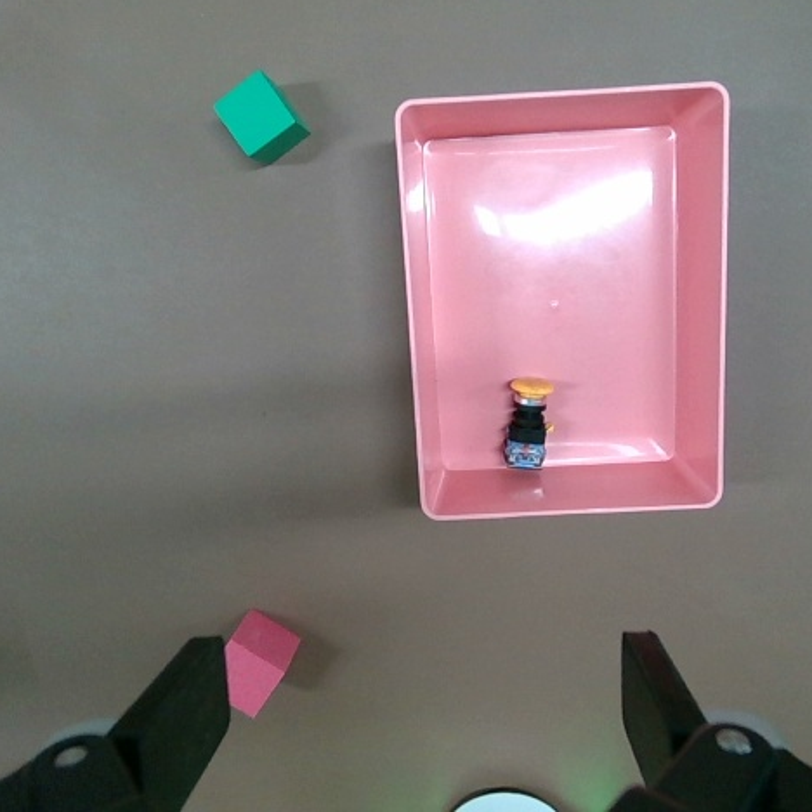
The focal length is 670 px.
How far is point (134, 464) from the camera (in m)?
0.641
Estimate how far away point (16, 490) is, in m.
0.649
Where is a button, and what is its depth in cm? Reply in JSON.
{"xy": [528, 422], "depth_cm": 59.8}
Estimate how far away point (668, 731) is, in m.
0.113
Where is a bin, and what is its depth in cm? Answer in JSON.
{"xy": [569, 504], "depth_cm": 55.1}
